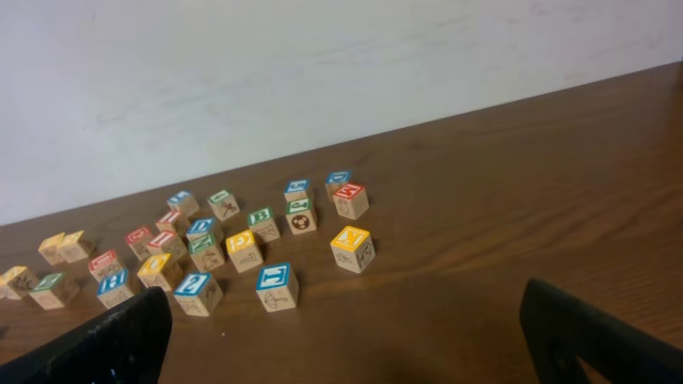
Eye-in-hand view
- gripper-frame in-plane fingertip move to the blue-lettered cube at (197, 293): left 13.4 cm; down 15.3 cm
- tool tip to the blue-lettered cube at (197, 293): 27.3 cm
